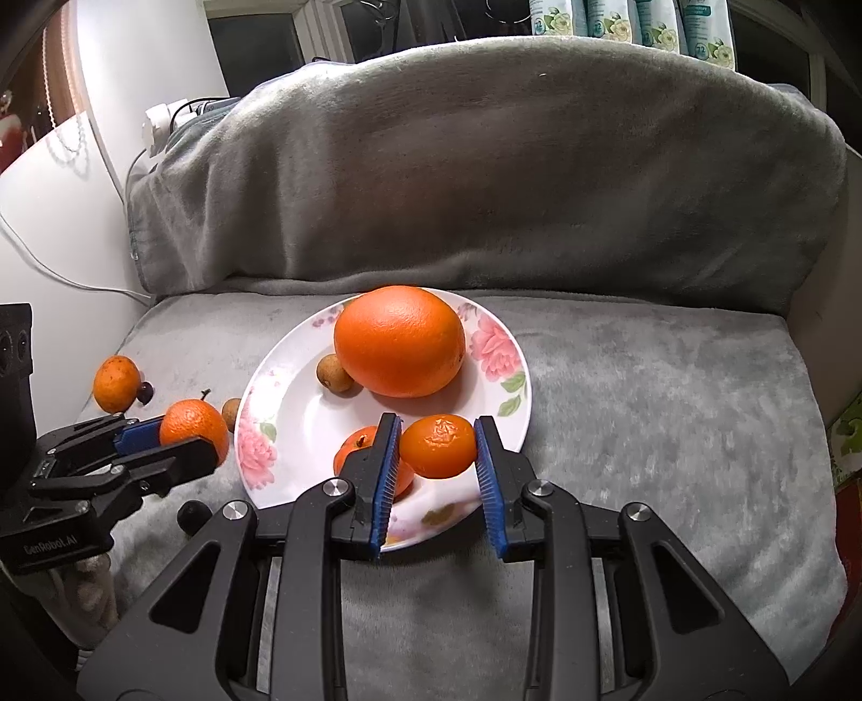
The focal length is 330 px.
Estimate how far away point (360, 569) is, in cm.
13.7
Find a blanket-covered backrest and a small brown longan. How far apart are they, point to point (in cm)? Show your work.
Blanket-covered backrest: pixel (567, 164), depth ~ 18.1 cm
Small brown longan: pixel (333, 376), depth ~ 20.8 cm
Difference in the image plane ~ 20.4 cm
Depth difference = 20.8 - 18.1 = 2.7 cm
Straight-line distance = sqrt(difference in the image plane**2 + depth difference**2) = sqrt(20.4**2 + 2.7**2) = 20.6 cm
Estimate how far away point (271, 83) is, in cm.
20.9
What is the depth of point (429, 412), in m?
0.197
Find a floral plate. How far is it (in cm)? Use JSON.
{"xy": [291, 427], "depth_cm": 19.7}
